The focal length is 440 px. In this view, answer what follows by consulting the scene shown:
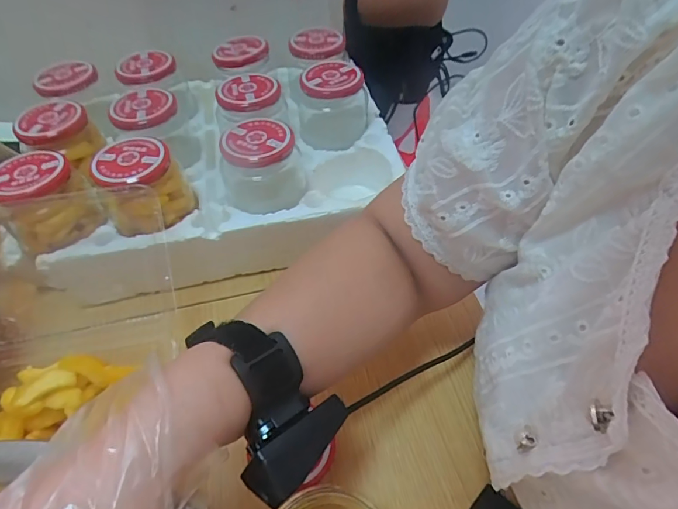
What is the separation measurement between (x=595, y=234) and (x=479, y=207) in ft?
0.216

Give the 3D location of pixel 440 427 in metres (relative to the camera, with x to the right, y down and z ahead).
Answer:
(0.086, 0.145, 0.367)

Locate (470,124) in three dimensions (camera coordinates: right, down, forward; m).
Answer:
(0.084, -0.082, 0.277)

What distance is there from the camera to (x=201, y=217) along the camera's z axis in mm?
442

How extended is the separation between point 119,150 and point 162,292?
0.151 meters

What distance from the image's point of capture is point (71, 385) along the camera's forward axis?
0.346m

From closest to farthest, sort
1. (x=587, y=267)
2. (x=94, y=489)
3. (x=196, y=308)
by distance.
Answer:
(x=94, y=489) < (x=587, y=267) < (x=196, y=308)

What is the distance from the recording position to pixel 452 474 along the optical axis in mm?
346

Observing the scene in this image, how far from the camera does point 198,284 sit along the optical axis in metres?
0.477

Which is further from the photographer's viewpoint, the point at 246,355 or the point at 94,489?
the point at 246,355

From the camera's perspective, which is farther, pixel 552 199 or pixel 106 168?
pixel 106 168

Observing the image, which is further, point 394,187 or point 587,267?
point 394,187

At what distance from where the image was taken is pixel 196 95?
1.993 ft

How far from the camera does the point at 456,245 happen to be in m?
0.284

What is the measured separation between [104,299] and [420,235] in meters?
0.348

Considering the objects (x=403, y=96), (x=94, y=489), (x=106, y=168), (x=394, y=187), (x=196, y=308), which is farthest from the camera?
(x=403, y=96)

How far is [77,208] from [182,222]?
9.1cm

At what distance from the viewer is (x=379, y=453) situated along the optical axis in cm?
36.4

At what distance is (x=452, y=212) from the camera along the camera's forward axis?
27.6 centimetres

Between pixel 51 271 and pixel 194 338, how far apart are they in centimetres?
23.8

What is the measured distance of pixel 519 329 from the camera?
25.8cm

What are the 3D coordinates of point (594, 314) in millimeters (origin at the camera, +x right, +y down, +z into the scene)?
(131, 31, 224)

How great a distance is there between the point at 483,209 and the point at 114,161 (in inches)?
13.21
